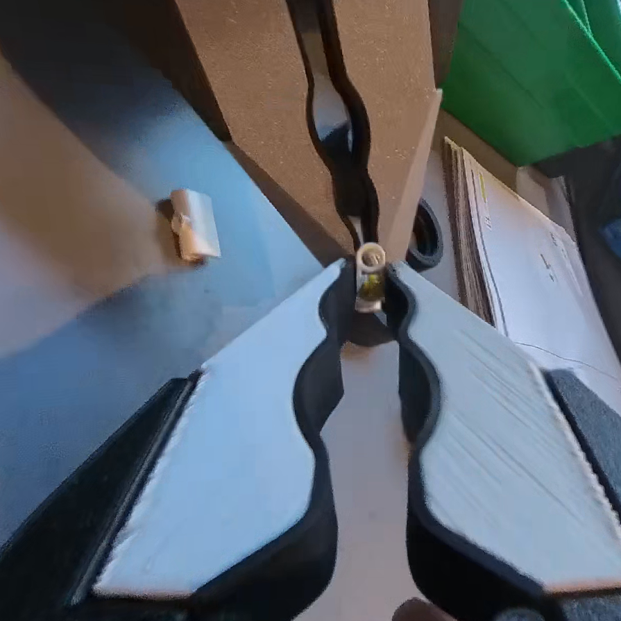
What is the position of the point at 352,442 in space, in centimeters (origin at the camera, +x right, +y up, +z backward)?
(1.9, -5.6, -23.3)

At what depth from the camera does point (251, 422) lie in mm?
88

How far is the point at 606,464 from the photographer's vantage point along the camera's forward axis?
75 millimetres

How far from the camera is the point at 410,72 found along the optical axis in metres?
0.147

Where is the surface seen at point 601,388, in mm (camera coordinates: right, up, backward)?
(201, -54, -361)

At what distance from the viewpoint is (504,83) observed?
0.353 m

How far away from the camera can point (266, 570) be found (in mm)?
66

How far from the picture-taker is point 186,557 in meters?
0.068

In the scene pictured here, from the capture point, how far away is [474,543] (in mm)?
66

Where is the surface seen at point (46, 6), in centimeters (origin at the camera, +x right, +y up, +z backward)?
(-8.4, 9.9, -19.8)

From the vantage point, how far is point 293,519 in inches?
2.80

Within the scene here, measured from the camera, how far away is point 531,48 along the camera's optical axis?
321mm
